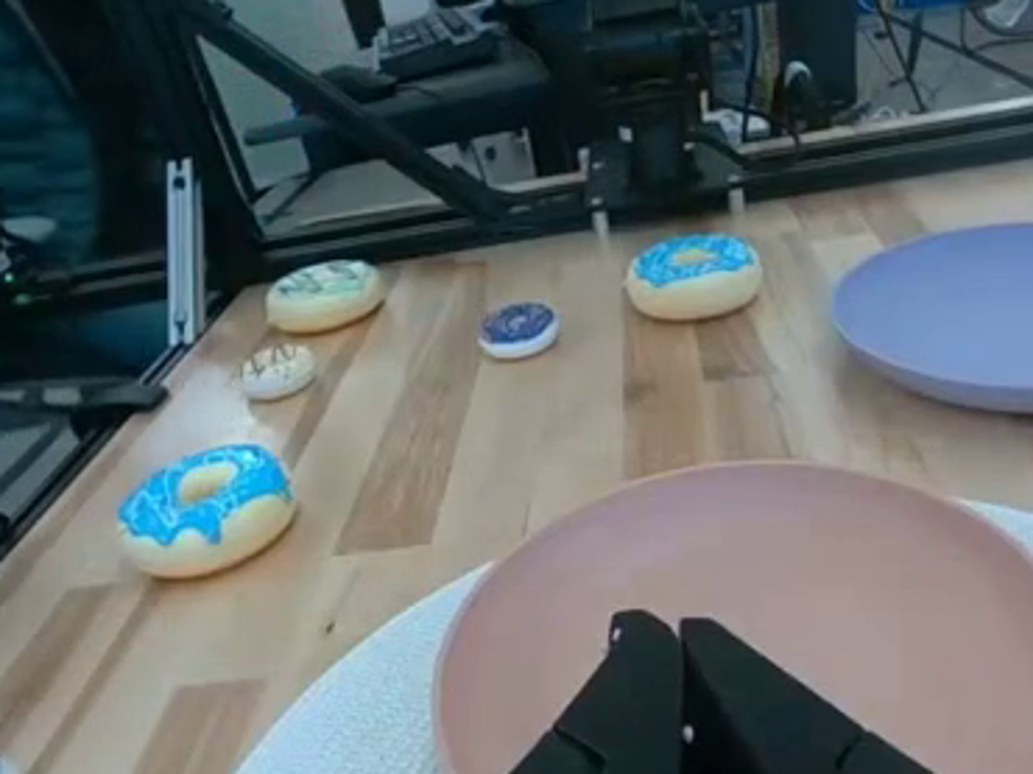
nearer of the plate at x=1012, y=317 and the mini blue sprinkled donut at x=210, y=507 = The mini blue sprinkled donut
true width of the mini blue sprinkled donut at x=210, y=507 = 78 mm
